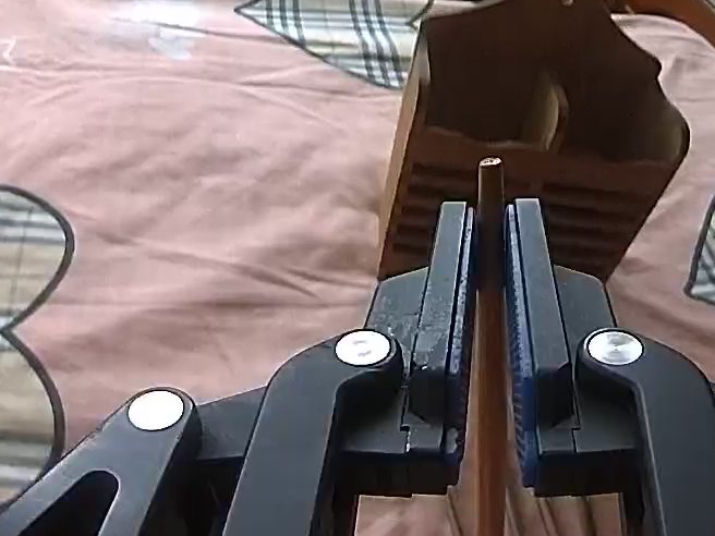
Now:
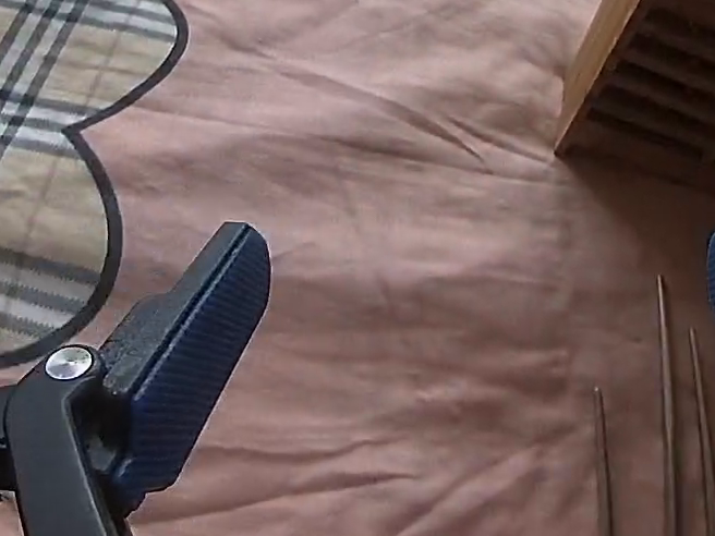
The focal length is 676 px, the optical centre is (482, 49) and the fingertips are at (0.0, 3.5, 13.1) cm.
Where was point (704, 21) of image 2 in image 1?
[459, 166]
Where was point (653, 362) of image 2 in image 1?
[481, 430]
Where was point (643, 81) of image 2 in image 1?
[427, 217]
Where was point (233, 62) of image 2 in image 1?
[113, 254]
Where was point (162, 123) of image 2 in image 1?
[71, 313]
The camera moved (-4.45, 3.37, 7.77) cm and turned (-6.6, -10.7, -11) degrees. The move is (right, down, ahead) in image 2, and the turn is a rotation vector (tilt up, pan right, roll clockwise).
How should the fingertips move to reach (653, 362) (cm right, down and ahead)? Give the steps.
Same point in image 1: (481, 430)
Lens distortion: too large to triangulate
Depth ~ 24.6 cm
Right of the camera ~ 6.9 cm
Down from the camera ~ 12.7 cm
From the fingertips = (right, down, depth) - fingertips = (6.9, 12.7, 24.6) - (0.0, 3.5, 13.1) = (6.9, 9.2, 11.5) cm
Between the fingers? no
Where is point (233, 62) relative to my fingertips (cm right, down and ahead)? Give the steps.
Same point in image 1: (113, 254)
Lens distortion: too large to triangulate
Depth ~ 28.7 cm
Right of the camera ~ -11.1 cm
Down from the camera ~ 0.6 cm
From the fingertips = (right, down, depth) - fingertips = (-11.1, 0.6, 28.7) - (0.0, 3.5, 13.1) = (-11.1, -2.9, 15.6) cm
Between the fingers? no
